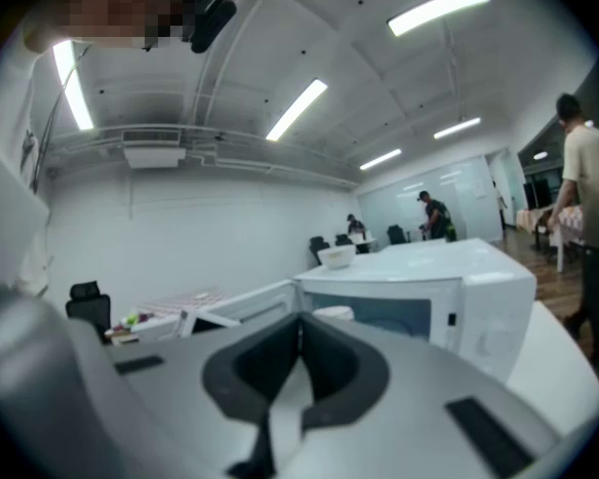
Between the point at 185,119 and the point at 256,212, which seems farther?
the point at 256,212

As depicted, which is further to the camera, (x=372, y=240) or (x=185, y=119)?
(x=372, y=240)

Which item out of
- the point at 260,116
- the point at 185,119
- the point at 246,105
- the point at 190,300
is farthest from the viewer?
the point at 260,116

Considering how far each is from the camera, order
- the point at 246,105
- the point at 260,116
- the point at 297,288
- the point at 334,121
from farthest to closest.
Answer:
the point at 334,121 > the point at 260,116 > the point at 246,105 > the point at 297,288

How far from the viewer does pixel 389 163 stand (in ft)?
15.181

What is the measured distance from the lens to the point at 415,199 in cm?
405.6

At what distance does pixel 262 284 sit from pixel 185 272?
4.905 feet

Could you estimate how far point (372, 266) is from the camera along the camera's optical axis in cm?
33.9

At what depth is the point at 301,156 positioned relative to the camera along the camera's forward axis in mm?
3948

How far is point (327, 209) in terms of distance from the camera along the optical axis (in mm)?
4742

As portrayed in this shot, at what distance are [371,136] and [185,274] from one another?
227.37 inches

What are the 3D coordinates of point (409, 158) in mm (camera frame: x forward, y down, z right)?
(4058, -2631, 3581)

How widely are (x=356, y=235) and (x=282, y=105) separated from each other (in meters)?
3.456

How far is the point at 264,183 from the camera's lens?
3585mm

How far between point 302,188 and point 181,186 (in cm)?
301.3

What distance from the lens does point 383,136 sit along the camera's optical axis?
3.672 meters

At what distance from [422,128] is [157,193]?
674.2 centimetres

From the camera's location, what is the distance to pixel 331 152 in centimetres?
466.2

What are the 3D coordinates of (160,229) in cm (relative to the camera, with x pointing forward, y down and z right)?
(216.5, -18.0, -243.6)

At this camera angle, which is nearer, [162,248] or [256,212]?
[162,248]

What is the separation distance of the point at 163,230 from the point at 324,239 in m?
3.805

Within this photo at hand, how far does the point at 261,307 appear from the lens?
31.1 centimetres

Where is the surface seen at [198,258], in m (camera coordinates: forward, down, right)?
(2.480, 0.352, -1.819)
